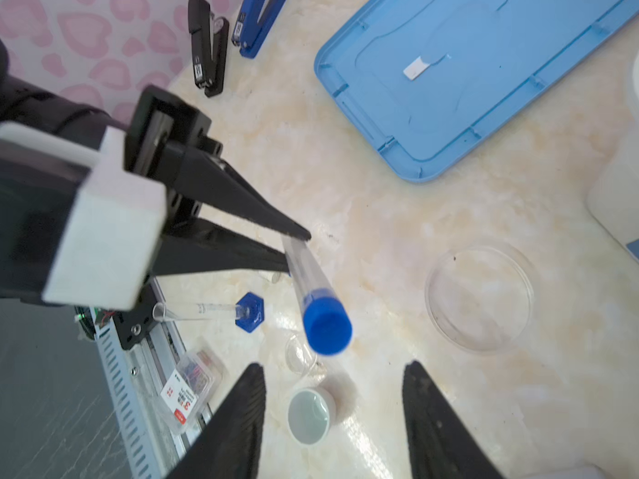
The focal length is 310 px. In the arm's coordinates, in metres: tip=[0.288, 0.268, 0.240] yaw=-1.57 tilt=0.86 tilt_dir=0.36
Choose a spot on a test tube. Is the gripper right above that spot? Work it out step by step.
Test tube: at (327, 327)
Where the gripper would land: (420, 335)
Offset right in the picture ≈ 0.000 m
Offset up in the picture ≈ 0.014 m
Picture right, in the arm's axes = (cos(yaw), sin(yaw)) = (cos(-1.57), sin(-1.57)) = (0.001, -1.000)
Picture up, in the arm's axes = (-sin(yaw), cos(yaw)) = (1.000, 0.001)
Move = offset right * picture right + offset up * picture up = 0.000 * (0.001, -1.000) + 0.014 * (1.000, 0.001) = (0.014, 0.000) m
Target = tip + move = (0.288, 0.268) + (0.014, 0.000) = (0.302, 0.268) m
Length of the move = sqrt(0.014^2 + 0.000^2) = 0.014 m
Lined up (within 0.02 m)? 0.014 < 0.02, so yes
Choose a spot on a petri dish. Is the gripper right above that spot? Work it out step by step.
Petri dish: at (480, 279)
Where the gripper would land: (420, 335)
Offset right in the picture ≈ 0.060 m
Offset up in the picture ≈ 0.047 m
Picture right, in the arm's axes = (cos(yaw), sin(yaw)) = (cos(-1.57), sin(-1.57)) = (0.001, -1.000)
Picture up, in the arm's axes = (-sin(yaw), cos(yaw)) = (1.000, 0.001)
Move = offset right * picture right + offset up * picture up = 0.060 * (0.001, -1.000) + 0.047 * (1.000, 0.001) = (0.047, -0.060) m
Target = tip + move = (0.288, 0.268) + (0.047, -0.060) = (0.335, 0.208) m
Length of the move = sqrt(0.047^2 + (-0.060)^2) = 0.076 m
Lined up (within 0.02 m)? 0.076 >= 0.02, so no
